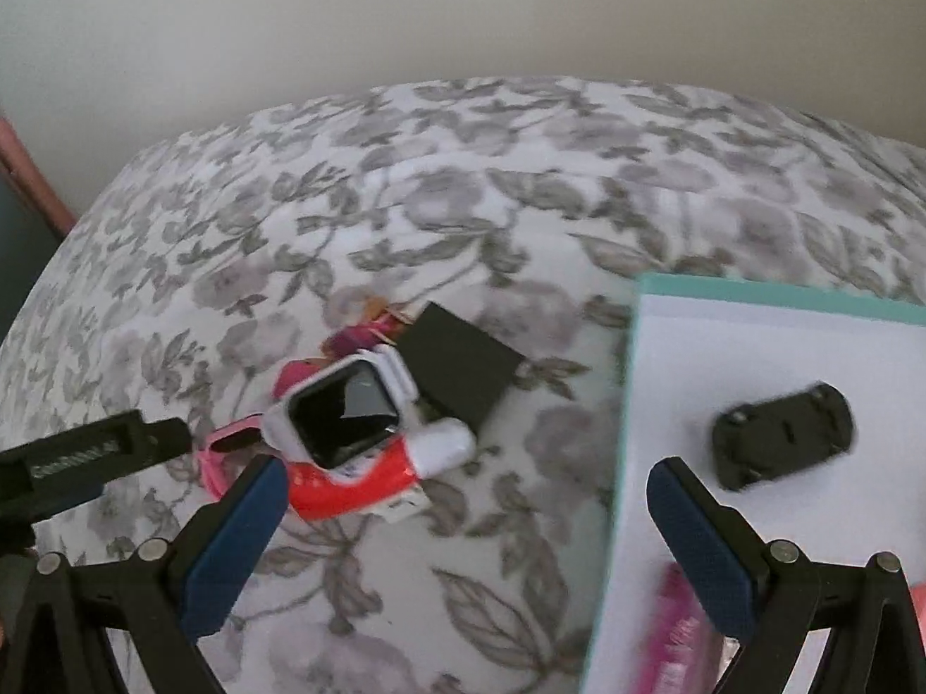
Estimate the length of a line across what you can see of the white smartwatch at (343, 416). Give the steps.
True size ≈ 3.3 cm
Edges: (317, 372), (365, 454)
Size in the image = √((365 - 317)² + (454 - 372)²) = 95 px
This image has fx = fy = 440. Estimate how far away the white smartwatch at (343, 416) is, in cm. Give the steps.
Depth = focal length · true size / size in the image = 440 · 3.3 / 95 = 15.3 cm
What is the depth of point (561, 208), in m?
0.26
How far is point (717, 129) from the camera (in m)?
0.28
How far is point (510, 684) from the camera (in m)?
0.13
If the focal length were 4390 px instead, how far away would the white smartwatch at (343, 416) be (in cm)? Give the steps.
Depth = focal length · true size / size in the image = 4390 · 3.3 / 95 = 152.5 cm
